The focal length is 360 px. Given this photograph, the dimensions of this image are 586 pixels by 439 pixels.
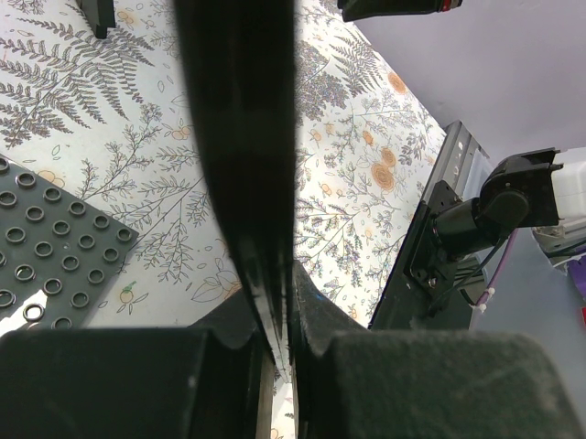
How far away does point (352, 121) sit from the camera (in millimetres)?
461

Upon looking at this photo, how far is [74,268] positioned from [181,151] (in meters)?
0.129

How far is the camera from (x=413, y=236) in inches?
17.21

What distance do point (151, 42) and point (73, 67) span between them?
0.261 feet

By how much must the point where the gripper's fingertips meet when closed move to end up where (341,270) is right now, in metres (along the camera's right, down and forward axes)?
(0.056, 0.028, 0.200)

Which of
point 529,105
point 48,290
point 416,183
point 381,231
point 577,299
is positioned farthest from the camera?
point 577,299

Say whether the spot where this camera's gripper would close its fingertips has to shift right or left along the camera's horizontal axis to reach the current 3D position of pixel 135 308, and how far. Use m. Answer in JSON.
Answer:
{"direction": "left", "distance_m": 0.096}

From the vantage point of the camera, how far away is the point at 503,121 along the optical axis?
61.5 cm

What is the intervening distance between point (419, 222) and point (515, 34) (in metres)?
0.336

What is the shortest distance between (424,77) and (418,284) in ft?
1.312

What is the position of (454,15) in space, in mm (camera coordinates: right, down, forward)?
(259, -320, 545)

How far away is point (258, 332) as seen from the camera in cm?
8.3

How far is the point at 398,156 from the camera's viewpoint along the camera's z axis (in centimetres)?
49.3

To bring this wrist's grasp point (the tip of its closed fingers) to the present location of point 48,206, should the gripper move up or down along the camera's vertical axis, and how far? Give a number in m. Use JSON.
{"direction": "up", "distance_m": 0.028}

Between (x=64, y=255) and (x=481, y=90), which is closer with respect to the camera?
(x=64, y=255)

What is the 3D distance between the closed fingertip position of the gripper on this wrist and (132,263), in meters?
0.139

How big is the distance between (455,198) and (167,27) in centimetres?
43.3

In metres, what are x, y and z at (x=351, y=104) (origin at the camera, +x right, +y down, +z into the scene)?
(0.087, -0.157, 0.475)

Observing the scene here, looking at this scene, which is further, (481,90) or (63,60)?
(481,90)

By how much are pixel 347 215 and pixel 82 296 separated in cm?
25.9

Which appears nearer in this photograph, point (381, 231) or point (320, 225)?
point (320, 225)

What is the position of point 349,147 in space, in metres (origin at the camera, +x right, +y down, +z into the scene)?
(0.077, -0.091, 0.435)

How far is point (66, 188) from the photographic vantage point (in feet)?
0.776

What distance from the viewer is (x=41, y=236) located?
210 millimetres

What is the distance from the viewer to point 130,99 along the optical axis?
289 millimetres

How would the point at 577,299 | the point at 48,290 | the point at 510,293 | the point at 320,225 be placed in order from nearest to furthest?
the point at 48,290, the point at 320,225, the point at 510,293, the point at 577,299

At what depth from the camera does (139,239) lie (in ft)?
0.824
